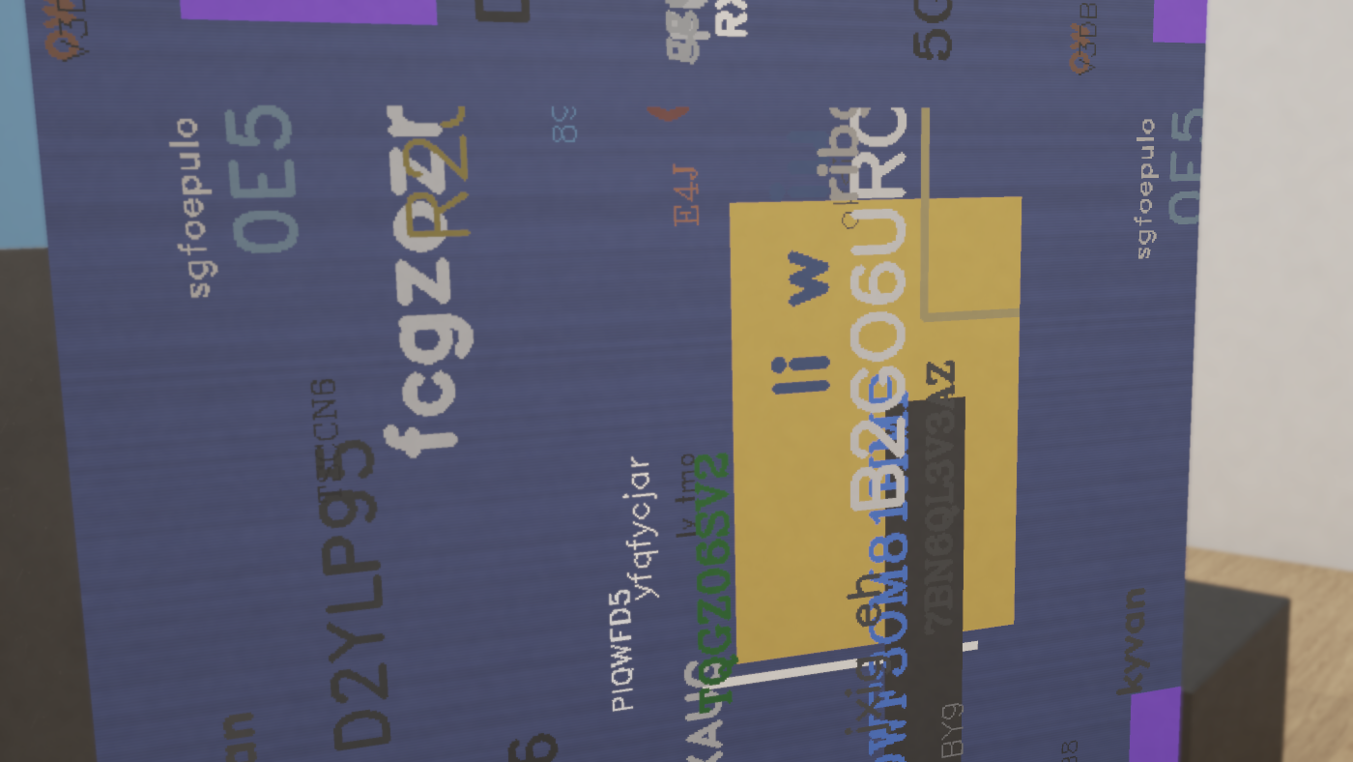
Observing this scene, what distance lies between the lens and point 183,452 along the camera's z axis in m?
0.20

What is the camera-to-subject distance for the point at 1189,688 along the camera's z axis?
143.9 cm

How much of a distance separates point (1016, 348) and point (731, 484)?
6.5cm

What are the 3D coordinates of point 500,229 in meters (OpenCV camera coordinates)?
(-0.030, -0.026, 0.208)

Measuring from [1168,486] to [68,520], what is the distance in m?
0.52

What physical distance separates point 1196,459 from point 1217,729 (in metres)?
1.60

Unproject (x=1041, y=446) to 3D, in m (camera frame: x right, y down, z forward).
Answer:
(0.075, 0.013, 0.248)

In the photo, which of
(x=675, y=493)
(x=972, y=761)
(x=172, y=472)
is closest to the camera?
(x=172, y=472)

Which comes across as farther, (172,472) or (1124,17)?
(1124,17)

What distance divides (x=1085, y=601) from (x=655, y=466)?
0.10m

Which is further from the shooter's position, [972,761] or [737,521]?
[972,761]

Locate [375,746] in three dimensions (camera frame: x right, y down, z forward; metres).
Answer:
(-0.053, 0.064, 0.213)

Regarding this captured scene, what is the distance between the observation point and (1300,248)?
2.78m

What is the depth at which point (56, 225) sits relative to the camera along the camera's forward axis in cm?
18.7

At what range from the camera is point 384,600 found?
0.689 ft

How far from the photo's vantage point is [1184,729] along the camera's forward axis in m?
1.45

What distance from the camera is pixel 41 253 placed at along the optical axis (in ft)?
1.86

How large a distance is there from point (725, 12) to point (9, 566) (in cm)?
50.0

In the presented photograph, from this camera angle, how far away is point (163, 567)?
19.8 cm

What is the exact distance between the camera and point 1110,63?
0.790 ft

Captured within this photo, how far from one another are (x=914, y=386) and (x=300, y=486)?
116mm

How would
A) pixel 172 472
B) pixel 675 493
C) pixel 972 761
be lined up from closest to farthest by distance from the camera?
pixel 172 472
pixel 675 493
pixel 972 761

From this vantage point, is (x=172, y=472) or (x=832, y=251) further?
(x=832, y=251)
